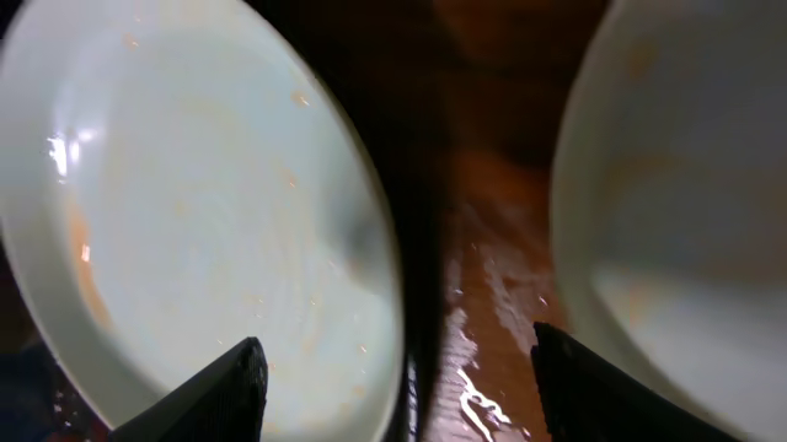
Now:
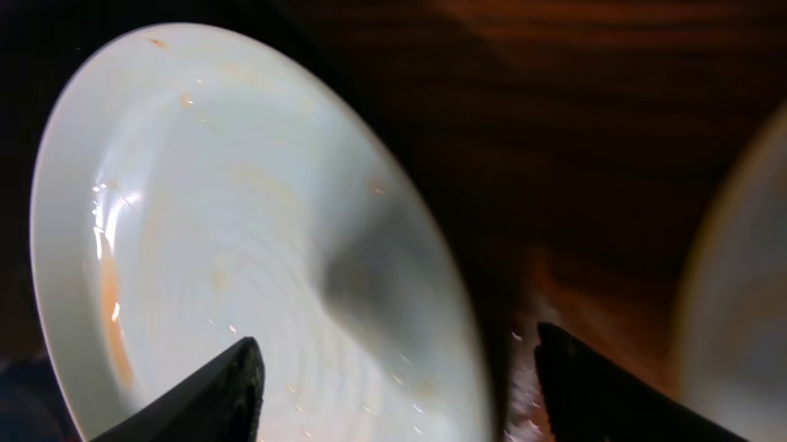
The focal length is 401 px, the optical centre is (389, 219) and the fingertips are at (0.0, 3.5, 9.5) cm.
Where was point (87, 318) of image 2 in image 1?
[60, 266]
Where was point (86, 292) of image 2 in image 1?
[54, 238]
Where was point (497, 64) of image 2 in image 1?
out of view
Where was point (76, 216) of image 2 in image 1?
[35, 162]
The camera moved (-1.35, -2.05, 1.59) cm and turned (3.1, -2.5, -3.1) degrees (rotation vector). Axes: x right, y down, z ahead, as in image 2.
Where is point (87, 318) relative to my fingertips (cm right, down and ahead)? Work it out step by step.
In image 1: (60, 266)
Lens distortion: small
Corrected for the turn = (60, 266) rotated by (-3.1, 2.5, 3.1) degrees = (84, 269)
Disparity in y = 269 - 318 = -49 px
Pixels from centre = 269 - 219 = 50 px
Depth = (focal length * move down - pixels from centre * move ahead) / disparity = (401 * (-2.05) - 50 * 1.59) / (-49) = (-822.05 - 79.5) / (-49) = -901.55 / (-49) = 18.4 cm
Right of the camera ~ -14.1 cm
Down from the camera ~ 4.6 cm
From the fingertips = (right, down, depth) - fingertips = (-14.1, 4.6, 18.4) - (0.0, 3.5, 9.5) = (-14.1, 1.1, 8.9) cm
Between the fingers? no
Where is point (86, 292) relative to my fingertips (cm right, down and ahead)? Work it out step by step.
In image 1: (54, 238)
Lens distortion: small
Corrected for the turn = (54, 238) rotated by (-3.1, 2.5, 3.1) degrees = (81, 242)
Disparity in y = 242 - 292 = -50 px
Pixels from centre = 242 - 219 = 23 px
Depth = (focal length * move down - pixels from centre * move ahead) / disparity = (401 * (-2.05) - 23 * 1.59) / (-50) = (-822.05 - 36.57) / (-50) = -858.62 / (-50) = 17.2 cm
Right of the camera ~ -13.2 cm
Down from the camera ~ 3.2 cm
From the fingertips = (right, down, depth) - fingertips = (-13.2, 3.2, 17.2) - (0.0, 3.5, 9.5) = (-13.2, -0.3, 7.7) cm
Between the fingers? no
